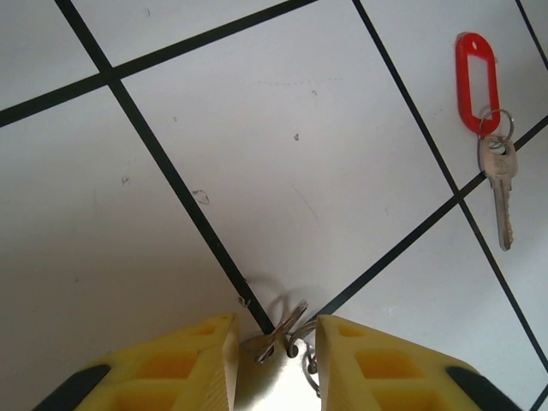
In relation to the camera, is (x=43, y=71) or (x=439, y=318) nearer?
(x=43, y=71)

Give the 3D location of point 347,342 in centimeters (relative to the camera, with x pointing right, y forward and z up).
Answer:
(1.6, 7.3, -2.9)

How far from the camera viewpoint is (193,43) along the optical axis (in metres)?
0.109

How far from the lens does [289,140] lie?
11.9 cm

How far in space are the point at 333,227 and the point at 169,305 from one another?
0.061m

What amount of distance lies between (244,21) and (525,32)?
155 millimetres

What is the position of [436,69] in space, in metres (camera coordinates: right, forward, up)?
(0.072, 0.148, 0.061)

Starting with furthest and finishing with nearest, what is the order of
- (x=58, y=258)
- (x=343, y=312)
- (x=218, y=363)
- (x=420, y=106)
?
(x=420, y=106), (x=343, y=312), (x=58, y=258), (x=218, y=363)

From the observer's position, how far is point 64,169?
0.093 metres

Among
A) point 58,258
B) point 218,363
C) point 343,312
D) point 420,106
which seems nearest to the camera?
point 218,363

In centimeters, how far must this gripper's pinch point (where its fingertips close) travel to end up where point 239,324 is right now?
1.7

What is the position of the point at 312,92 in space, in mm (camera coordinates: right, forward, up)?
(15, 124, 42)

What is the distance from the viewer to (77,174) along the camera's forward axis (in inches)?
3.69

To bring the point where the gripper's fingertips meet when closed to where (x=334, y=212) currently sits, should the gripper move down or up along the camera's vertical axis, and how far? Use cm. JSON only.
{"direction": "up", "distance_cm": 3.2}

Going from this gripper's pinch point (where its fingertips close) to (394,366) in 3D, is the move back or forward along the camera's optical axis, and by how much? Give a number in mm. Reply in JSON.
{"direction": "back", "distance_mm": 21}

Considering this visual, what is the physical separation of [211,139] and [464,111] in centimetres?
11.5

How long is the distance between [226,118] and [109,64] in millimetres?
38

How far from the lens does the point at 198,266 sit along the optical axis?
0.339ft

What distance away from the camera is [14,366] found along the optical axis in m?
0.085

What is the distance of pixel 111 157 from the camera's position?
97 millimetres

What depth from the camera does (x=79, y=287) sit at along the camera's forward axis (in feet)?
0.300

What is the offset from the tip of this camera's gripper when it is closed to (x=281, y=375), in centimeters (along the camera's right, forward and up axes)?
(0.1, 1.6, -2.0)

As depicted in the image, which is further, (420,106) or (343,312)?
(420,106)

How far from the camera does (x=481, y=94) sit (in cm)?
15.7

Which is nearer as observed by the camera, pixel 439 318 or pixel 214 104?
pixel 214 104

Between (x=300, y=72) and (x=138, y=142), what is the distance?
0.063 meters

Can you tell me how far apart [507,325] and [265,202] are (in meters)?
0.126
